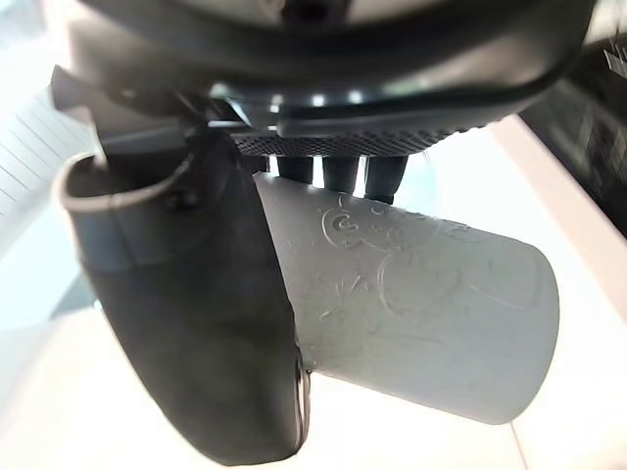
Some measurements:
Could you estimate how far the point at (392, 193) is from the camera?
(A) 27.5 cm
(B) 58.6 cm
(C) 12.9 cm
C
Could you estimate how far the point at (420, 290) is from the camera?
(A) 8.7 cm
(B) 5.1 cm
A
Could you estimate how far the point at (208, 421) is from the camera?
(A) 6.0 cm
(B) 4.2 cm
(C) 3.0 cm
A
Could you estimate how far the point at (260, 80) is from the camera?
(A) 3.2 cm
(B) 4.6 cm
B
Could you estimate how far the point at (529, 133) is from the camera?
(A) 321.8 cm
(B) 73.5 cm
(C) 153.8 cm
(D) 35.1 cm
D
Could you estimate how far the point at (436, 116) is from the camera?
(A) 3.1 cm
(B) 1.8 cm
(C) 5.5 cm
C
